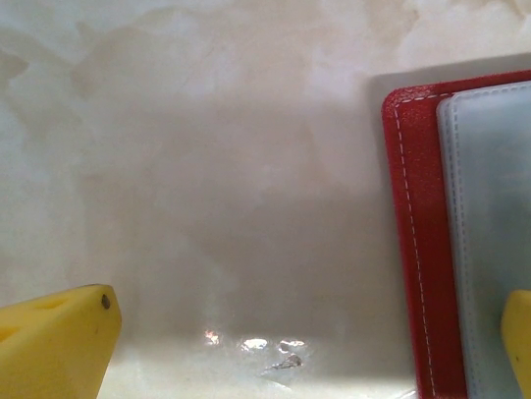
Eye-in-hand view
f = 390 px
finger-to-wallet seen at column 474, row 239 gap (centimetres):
4
